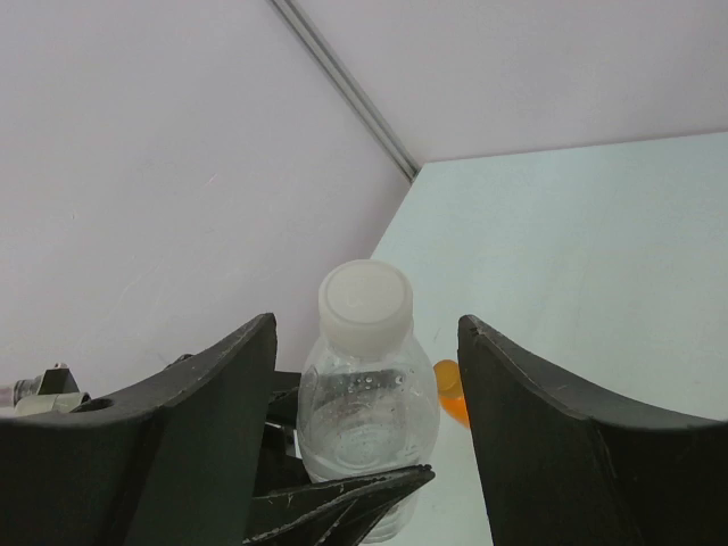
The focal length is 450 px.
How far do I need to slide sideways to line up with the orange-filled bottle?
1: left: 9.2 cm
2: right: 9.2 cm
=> 2
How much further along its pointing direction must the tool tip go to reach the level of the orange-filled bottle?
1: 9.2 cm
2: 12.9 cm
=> 2
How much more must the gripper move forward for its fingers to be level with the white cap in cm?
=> 1.2 cm
